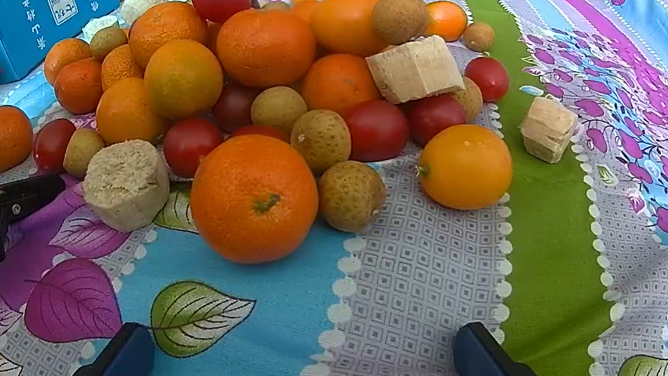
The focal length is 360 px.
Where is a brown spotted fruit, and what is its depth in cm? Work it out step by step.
Pixel: (352, 196)
Edge pixels: (351, 160), (351, 232)
Apparent size = 232 - 160 = 72 px
Real size ~ 2.5 cm
Distance from the camera = focal length * real size / apparent size = 360 * 2.5 / 72 = 12.5 cm
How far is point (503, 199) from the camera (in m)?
0.131
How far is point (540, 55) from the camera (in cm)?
21.4
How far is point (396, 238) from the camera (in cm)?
12.2
